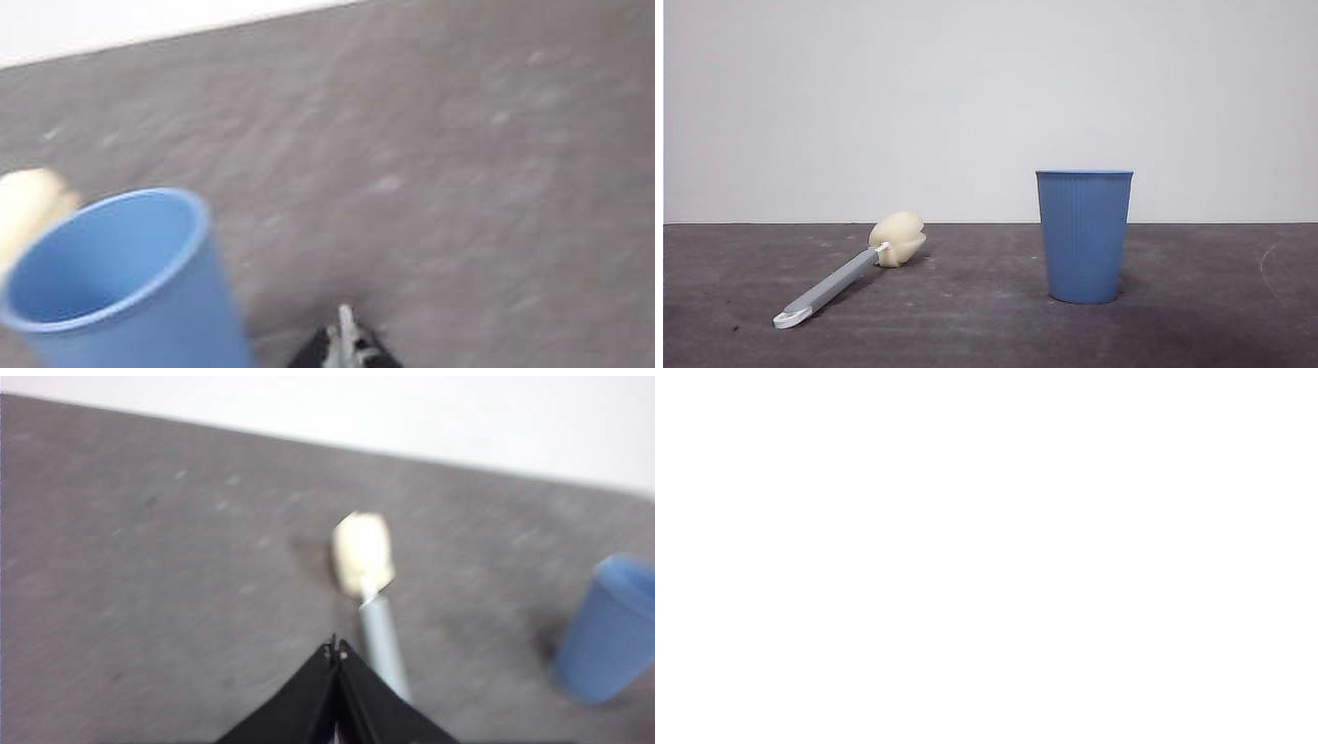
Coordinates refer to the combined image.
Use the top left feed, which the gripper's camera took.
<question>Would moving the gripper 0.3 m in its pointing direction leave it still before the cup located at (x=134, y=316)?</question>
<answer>No.</answer>
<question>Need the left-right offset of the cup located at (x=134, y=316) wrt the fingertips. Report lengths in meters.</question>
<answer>Left 0.070 m.</answer>
